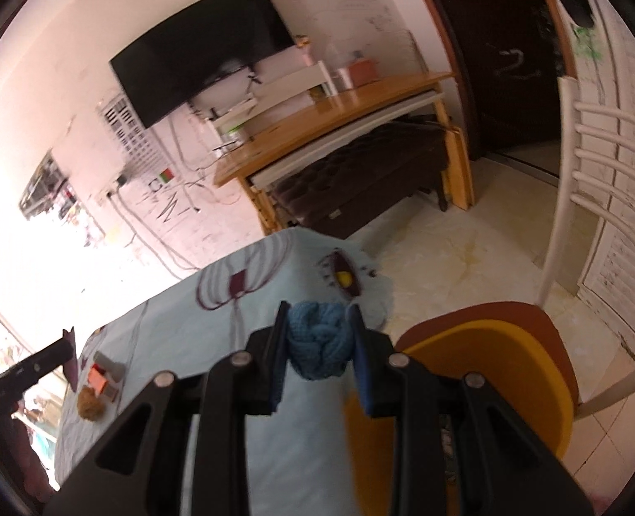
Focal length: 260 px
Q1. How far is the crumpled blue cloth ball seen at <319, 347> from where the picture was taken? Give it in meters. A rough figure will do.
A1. I'd say 0.10 meters.

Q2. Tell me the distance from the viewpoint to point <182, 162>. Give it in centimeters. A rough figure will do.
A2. I'd say 127 centimeters.

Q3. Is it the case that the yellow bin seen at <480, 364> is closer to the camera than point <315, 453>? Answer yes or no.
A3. No.

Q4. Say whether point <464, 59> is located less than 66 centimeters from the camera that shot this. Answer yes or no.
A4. No.

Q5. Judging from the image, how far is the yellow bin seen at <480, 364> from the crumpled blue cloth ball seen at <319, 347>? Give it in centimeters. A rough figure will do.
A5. Roughly 29 centimeters.

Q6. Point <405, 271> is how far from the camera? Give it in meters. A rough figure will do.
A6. 1.15 meters or so.

